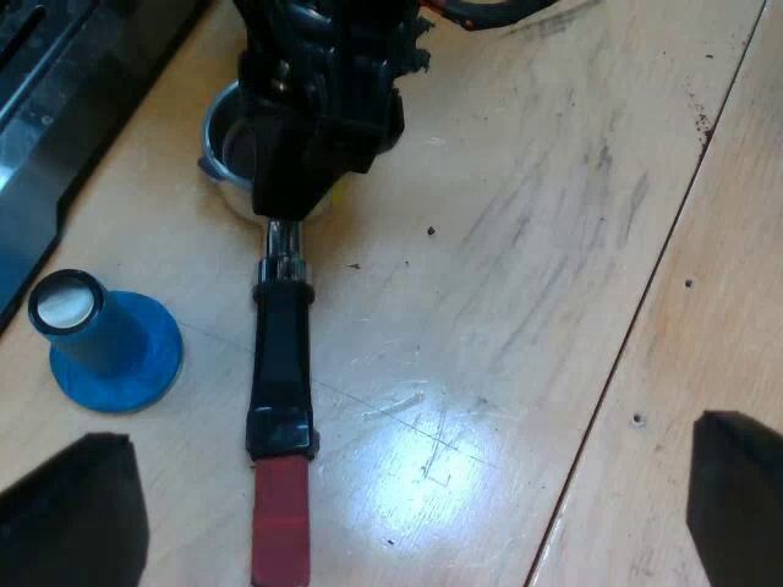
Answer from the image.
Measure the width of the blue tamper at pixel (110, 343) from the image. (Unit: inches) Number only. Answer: 1.9
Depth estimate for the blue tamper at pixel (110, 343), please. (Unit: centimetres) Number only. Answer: 26.5
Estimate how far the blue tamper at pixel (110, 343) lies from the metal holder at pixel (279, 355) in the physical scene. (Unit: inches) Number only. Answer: 2.4
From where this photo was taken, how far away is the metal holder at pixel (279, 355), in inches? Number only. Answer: 11.5
